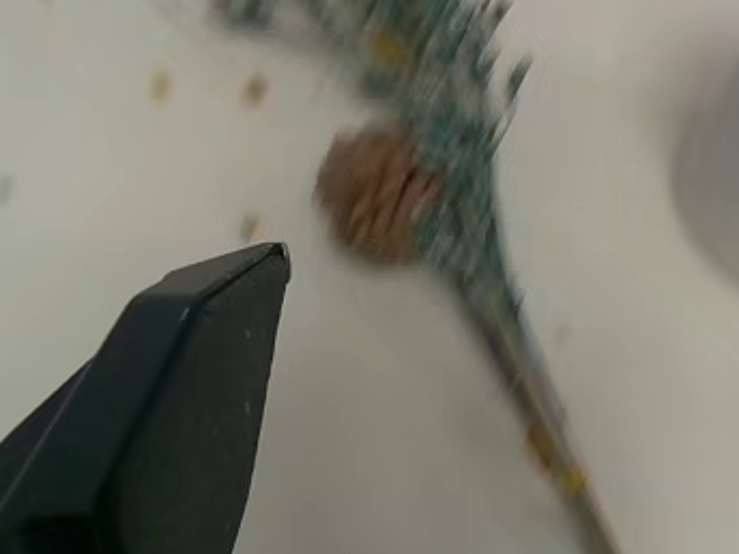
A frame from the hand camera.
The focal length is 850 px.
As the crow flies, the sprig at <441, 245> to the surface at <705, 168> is 90 mm.
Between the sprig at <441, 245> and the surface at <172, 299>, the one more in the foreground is the surface at <172, 299>.
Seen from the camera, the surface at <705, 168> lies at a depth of 249 mm.
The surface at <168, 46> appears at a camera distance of 287 mm.
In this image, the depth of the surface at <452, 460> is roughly 218 mm.
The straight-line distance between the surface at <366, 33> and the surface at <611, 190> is 95 mm.
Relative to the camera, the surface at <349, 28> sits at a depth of 263 mm.
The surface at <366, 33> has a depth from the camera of 256 mm.
